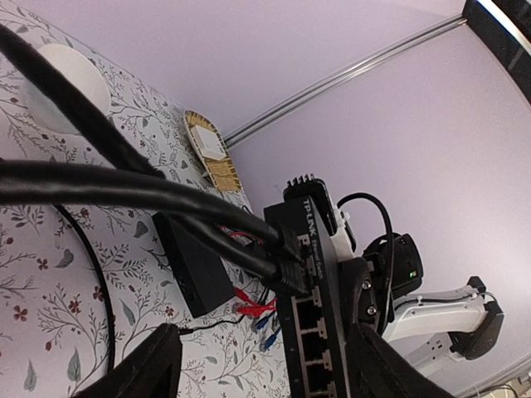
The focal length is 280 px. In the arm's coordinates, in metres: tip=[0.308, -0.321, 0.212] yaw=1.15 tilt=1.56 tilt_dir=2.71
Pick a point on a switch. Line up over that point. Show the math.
Switch: pixel (319, 343)
Spot straight below the gripper: (40, 380)
Gap right in the image ≈ 0.028 m
Gap up in the image ≈ 0.009 m
Image right, in the arm's axes = (cos(yaw), sin(yaw)) = (cos(1.15), sin(1.15)) = (0.408, 0.913)
Image up, in the arm's axes = (-sin(yaw), cos(yaw)) = (-0.913, 0.408)
Move = gap right × image right + gap up × image up = 0.028 × (0.408, 0.913) + 0.009 × (-0.913, 0.408) = (0.003, 0.029) m
Target = tip + move = (0.308, -0.321) + (0.003, 0.029) = (0.311, -0.292) m
Distance to move = √(0.003² + 0.029²) = 0.029 m
Already lined up (within 0.02 m)? 0.029 ≥ 0.02, so no
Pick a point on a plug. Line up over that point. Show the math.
Plug: pixel (290, 269)
Spot straight below the gripper: (40, 380)
Gap right in the image ≈ -0.011 m, after correcting for the viewing angle (in raw pixels, the point is right of the landing spot)
Gap up in the image ≈ 0.019 m
Image right, in the arm's axes = (cos(yaw), sin(yaw)) = (cos(1.15), sin(1.15)) = (0.408, 0.913)
Image up, in the arm's axes = (-sin(yaw), cos(yaw)) = (-0.913, 0.408)
Move = gap right × image right + gap up × image up = -0.011 × (0.408, 0.913) + 0.019 × (-0.913, 0.408) = (-0.022, -0.002) m
Target = tip + move = (0.308, -0.321) + (-0.022, -0.002) = (0.286, -0.323) m
Distance to move = √((-0.022)² + (-0.002)²) = 0.022 m
Already lined up (within 0.02 m)? 0.022 ≥ 0.02, so no
